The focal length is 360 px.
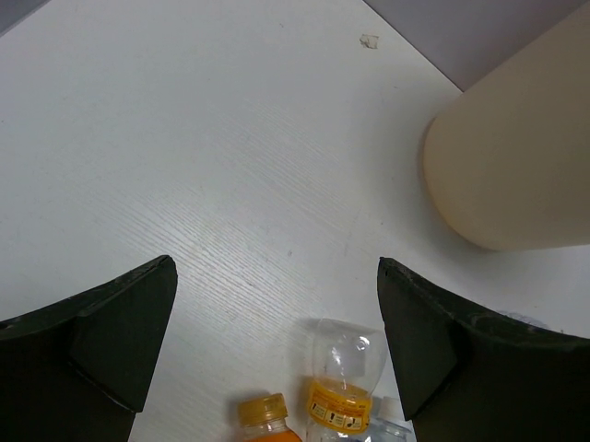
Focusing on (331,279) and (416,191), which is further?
(416,191)

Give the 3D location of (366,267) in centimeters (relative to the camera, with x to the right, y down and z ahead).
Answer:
(8.5, 4.7, 39.4)

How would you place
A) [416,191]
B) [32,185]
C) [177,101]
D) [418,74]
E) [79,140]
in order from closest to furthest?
[32,185] < [79,140] < [177,101] < [416,191] < [418,74]

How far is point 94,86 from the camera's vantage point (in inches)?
12.99

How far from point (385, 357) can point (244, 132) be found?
10.88 inches

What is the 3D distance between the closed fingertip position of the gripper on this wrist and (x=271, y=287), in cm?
20.5

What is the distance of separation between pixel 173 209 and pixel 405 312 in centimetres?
26.4

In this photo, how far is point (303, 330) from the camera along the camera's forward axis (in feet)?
1.156

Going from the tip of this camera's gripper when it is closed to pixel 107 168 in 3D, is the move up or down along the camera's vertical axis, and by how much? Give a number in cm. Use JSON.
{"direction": "up", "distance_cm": 6.6}

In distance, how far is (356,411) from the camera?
29.7cm

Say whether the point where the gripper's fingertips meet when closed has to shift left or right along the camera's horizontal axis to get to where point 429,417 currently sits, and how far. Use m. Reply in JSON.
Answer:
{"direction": "right", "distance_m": 0.042}

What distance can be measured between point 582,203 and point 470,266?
0.164 m

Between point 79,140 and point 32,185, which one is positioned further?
point 79,140

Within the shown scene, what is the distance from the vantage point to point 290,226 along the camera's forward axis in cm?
37.1

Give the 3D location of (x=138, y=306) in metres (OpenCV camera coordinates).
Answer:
(-0.047, 0.026, 0.113)

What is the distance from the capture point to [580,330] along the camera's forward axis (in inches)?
19.66

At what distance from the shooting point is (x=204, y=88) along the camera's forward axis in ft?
1.212

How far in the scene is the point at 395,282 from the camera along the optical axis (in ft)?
0.401

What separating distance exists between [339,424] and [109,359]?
0.826 ft

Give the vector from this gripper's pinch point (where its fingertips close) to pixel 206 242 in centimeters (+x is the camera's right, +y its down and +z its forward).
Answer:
(-7.1, 0.0, 18.7)

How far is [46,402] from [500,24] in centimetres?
54.3

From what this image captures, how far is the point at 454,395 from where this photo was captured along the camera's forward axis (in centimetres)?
8.0

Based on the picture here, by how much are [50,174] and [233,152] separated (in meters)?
0.162

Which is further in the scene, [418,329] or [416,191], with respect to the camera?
[416,191]

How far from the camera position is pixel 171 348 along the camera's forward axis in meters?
0.306

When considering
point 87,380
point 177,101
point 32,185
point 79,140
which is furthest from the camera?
point 177,101

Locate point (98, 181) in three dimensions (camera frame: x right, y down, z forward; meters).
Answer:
(-0.166, -0.037, 0.313)
